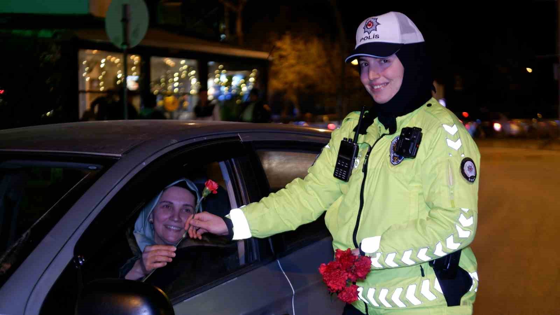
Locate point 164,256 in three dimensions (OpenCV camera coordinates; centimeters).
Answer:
(-45, 39, 280)

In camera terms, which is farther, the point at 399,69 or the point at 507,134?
the point at 507,134

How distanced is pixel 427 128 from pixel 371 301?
61 cm

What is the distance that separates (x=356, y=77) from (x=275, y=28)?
213 inches

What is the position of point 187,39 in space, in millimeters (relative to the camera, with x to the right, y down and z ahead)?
(-1935, -2462, 14867)

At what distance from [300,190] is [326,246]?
0.73 m

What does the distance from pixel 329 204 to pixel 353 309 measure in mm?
394

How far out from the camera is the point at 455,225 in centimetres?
217

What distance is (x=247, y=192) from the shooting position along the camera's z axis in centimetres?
305

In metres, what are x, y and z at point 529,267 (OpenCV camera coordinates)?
(2.55, 1.13, 7.27)

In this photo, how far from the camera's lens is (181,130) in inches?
116

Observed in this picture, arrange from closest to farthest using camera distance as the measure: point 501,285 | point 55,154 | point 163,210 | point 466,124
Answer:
1. point 55,154
2. point 163,210
3. point 501,285
4. point 466,124

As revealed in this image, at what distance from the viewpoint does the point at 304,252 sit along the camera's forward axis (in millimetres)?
3188

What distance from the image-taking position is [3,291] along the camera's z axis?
6.71 ft

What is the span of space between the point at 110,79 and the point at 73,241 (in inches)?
458

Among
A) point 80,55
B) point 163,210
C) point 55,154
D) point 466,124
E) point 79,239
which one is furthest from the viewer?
point 466,124

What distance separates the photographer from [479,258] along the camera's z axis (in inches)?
297

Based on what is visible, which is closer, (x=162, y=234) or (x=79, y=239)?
(x=79, y=239)

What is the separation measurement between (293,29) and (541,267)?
30.2 meters

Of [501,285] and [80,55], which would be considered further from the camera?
[80,55]

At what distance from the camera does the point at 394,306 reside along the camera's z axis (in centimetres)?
234

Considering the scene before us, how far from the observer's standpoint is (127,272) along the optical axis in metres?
2.86

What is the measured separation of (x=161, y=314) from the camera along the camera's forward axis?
185 cm
